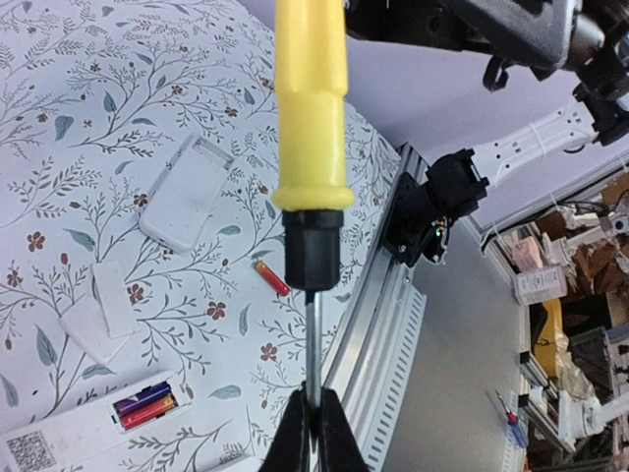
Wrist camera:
For pixel (566, 373) and pixel (513, 383), whose distance to the camera is larger?
Pixel (566, 373)
Which object, pixel (557, 233) or pixel (173, 445), has more distance to the camera?
Pixel (557, 233)
Does pixel (393, 298) sit beyond the 20 centimetres mark from the camera?
Yes
Is the distance from the camera to pixel (153, 290) greater than the distance to pixel (64, 433)?
Yes
